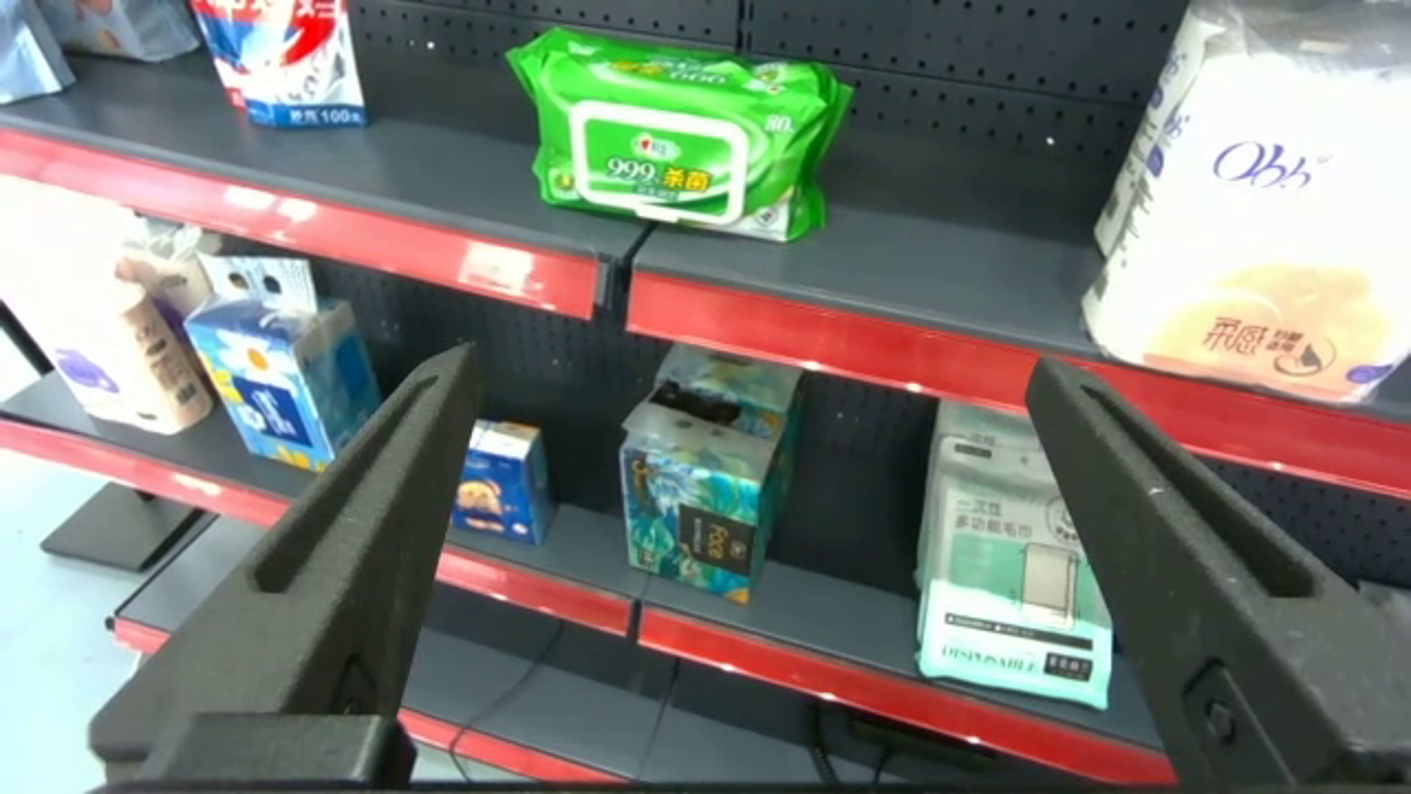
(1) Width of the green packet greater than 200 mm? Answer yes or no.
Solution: no
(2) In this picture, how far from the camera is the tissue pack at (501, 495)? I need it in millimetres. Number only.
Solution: 694
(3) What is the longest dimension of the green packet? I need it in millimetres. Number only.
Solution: 180
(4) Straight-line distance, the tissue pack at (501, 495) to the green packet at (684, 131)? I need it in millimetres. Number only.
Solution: 403
